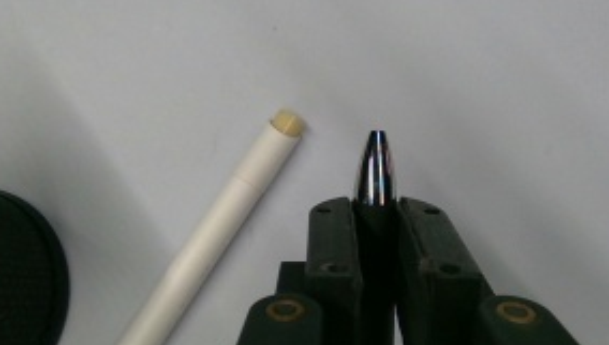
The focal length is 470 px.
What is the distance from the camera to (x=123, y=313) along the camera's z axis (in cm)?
16.3

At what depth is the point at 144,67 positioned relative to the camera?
0.19 meters

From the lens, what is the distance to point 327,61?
0.18 metres

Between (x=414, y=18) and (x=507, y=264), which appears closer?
(x=507, y=264)

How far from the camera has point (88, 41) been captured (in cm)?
19.6

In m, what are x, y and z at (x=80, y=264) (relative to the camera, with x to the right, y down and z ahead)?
(-0.080, 0.033, 0.170)

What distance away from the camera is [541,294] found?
0.483ft

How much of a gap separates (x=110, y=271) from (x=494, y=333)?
14.3 centimetres

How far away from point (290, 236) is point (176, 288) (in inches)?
1.63

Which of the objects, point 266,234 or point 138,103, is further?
point 138,103

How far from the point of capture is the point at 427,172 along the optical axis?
0.536ft

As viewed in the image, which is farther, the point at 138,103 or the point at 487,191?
the point at 138,103

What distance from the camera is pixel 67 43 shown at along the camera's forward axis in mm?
197

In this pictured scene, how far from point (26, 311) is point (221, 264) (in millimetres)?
63

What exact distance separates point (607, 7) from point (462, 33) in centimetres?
5.5

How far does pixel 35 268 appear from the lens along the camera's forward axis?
156 mm

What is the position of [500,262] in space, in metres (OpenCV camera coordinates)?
(0.066, 0.030, 0.152)
